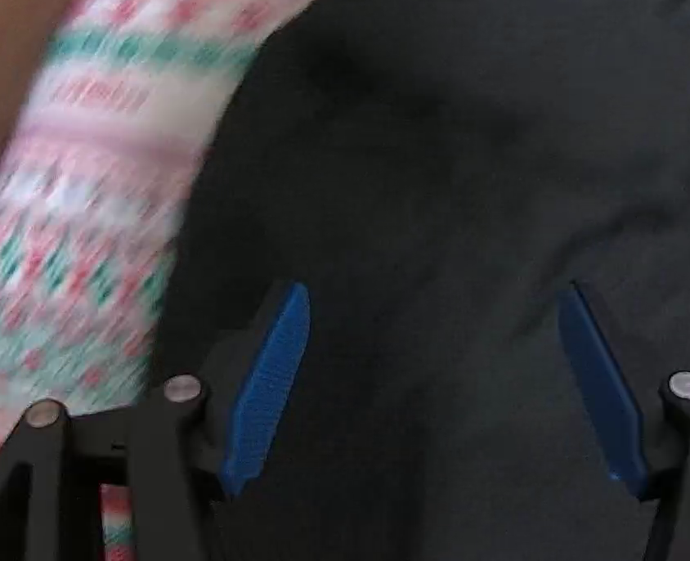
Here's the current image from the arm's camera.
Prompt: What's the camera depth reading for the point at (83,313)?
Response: 0.144 m

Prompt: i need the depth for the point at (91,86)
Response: 0.159 m

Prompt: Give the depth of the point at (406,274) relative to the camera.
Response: 0.137 m

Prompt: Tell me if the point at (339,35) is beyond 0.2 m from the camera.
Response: no

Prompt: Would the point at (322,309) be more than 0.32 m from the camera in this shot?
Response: no

